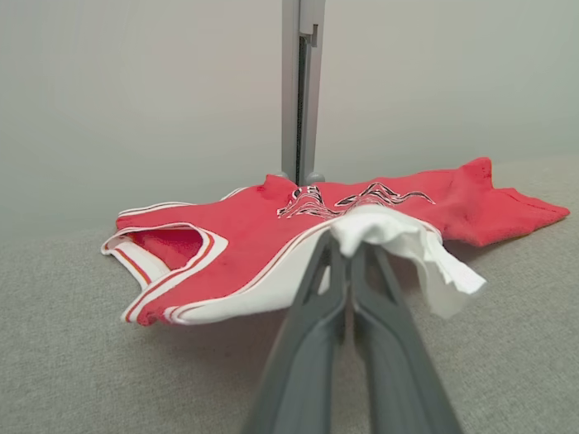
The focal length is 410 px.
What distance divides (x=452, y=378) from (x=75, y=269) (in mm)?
284

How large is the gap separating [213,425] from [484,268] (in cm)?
23.6

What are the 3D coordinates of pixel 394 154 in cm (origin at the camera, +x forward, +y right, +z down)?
(79.5, 21.1, -12.6)

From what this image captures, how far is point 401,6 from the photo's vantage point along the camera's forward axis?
2.129 ft

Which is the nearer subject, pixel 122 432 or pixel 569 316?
pixel 122 432

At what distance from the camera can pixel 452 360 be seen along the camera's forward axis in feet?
0.794

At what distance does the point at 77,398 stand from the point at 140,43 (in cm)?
49.7

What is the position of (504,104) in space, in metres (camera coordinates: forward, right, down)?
(0.807, 0.461, -0.244)

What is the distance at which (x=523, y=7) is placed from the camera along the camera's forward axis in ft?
2.303

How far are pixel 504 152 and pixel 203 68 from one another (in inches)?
26.70

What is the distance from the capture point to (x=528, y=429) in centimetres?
20.4

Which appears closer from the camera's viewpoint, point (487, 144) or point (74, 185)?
point (74, 185)

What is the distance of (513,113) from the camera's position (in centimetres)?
82.5

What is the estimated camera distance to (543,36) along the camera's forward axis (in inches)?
29.33

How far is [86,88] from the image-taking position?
1.961ft

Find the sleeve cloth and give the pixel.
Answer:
(399,235)

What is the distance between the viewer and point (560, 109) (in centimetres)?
85.7

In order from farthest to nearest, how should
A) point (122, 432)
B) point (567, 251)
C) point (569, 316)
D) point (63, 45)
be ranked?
point (63, 45) > point (567, 251) > point (569, 316) > point (122, 432)
